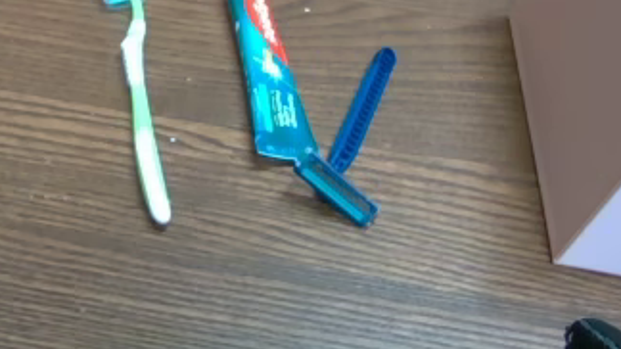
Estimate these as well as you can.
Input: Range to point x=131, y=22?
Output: Roughly 33.7 centimeters
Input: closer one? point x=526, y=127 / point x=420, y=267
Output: Point x=420, y=267
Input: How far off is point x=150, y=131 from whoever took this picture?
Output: Roughly 28.7 centimeters
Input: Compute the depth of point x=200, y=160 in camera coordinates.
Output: Roughly 28.4 centimeters
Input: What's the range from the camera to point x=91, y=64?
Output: Roughly 31.2 centimeters
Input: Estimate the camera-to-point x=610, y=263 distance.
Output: Roughly 27.4 centimeters
